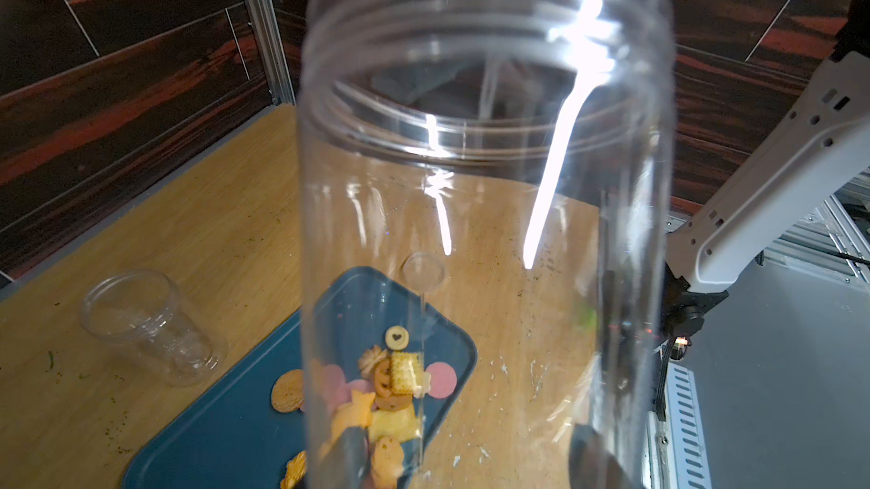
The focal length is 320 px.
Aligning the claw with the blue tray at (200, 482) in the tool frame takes 24.5 centimetres left and 21.6 centimetres down.
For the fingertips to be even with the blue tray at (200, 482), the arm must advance 12.0 centimetres.
